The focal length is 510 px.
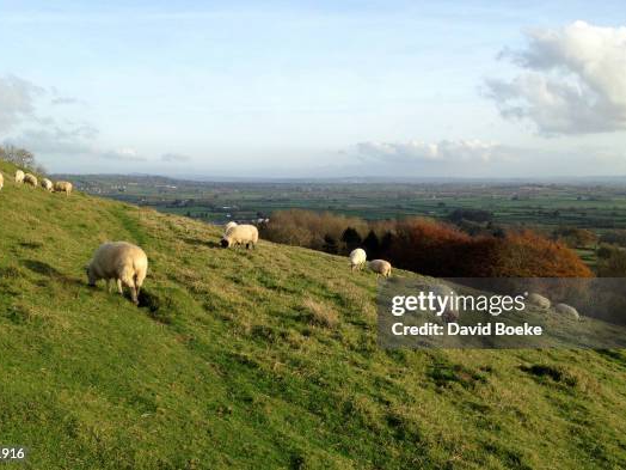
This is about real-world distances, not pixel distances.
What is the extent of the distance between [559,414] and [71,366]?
15.5 m

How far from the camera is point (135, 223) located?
111ft

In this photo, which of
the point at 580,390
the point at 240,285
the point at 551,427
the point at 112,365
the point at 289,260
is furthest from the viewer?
the point at 289,260

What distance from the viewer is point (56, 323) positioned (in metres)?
14.0

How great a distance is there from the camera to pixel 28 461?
29.1 feet

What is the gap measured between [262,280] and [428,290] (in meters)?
10.5

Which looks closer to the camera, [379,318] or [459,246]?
[379,318]

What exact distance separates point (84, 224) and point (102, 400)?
2012 centimetres

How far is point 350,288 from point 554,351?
1048 cm

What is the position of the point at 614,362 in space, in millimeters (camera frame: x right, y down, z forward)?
(15394, 6528, 25833)

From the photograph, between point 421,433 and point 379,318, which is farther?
point 379,318

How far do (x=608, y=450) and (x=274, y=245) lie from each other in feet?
89.0

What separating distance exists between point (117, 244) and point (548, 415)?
1571cm

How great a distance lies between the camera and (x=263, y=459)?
11083 mm

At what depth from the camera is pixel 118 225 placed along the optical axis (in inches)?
1256

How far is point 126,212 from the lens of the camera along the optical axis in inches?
1500

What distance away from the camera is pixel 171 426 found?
11.3 m

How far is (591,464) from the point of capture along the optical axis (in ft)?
47.0

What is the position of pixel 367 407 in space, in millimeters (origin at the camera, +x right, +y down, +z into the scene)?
(1510, 4783, 14050)

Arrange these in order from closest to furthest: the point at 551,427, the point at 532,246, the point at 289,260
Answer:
1. the point at 551,427
2. the point at 289,260
3. the point at 532,246

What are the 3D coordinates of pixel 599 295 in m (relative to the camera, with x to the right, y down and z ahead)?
(28.60, 6.10, 50.60)

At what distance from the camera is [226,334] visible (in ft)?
56.6

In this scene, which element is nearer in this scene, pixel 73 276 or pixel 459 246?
pixel 73 276
